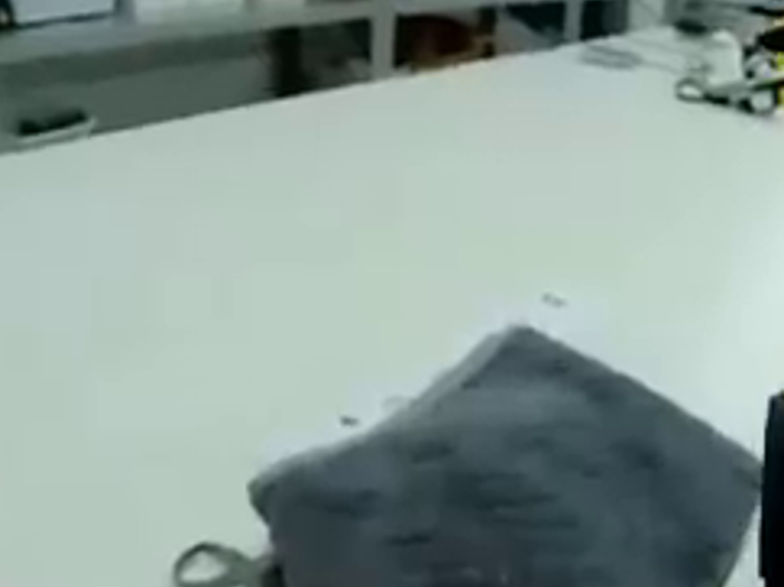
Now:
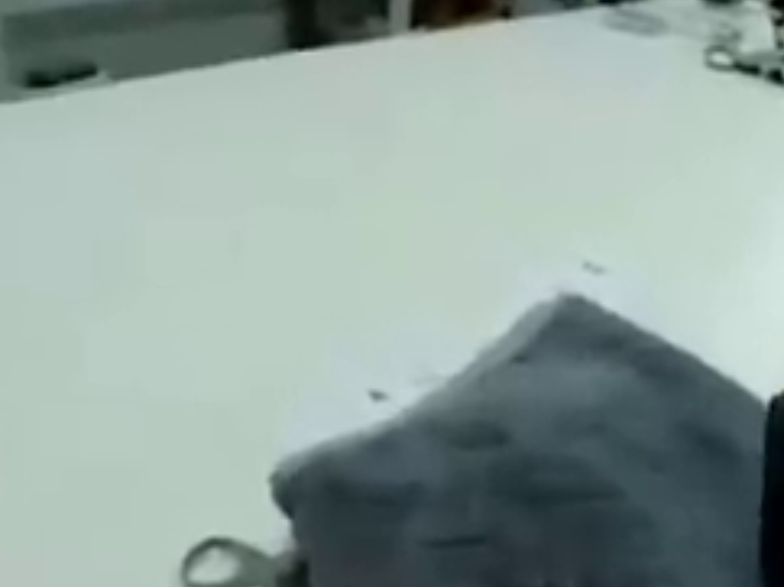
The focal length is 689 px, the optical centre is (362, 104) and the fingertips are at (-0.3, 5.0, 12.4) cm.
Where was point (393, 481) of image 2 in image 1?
[355, 489]
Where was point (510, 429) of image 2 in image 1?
[458, 444]
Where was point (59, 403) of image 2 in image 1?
[58, 430]
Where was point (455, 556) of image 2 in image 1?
[409, 552]
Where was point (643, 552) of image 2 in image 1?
[570, 550]
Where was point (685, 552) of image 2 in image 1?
[619, 551]
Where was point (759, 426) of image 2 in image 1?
[701, 438]
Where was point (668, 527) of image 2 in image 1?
[603, 528]
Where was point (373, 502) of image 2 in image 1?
[338, 508]
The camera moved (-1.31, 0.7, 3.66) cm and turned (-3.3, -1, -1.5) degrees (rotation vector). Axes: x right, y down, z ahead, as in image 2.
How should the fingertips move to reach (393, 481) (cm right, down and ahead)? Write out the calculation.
Match in image 1: (355, 489)
Lens distortion: too large to triangulate
Depth by eye ≈ 20.6 cm
Right of the camera ≈ 1.1 cm
Down from the camera ≈ 12.6 cm
From the fingertips = (right, down, depth) − fingertips = (1.1, 12.6, 20.6) − (-0.3, 5.0, 12.4) = (1.4, 7.6, 8.2) cm
Between the fingers? no
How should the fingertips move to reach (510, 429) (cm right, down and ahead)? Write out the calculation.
Match in image 1: (458, 444)
Lens distortion: too large to triangulate
Depth by eye ≈ 23.1 cm
Right of the camera ≈ 5.5 cm
Down from the camera ≈ 12.0 cm
From the fingertips = (right, down, depth) − fingertips = (5.5, 12.0, 23.1) − (-0.3, 5.0, 12.4) = (5.8, 7.0, 10.7) cm
Between the fingers? no
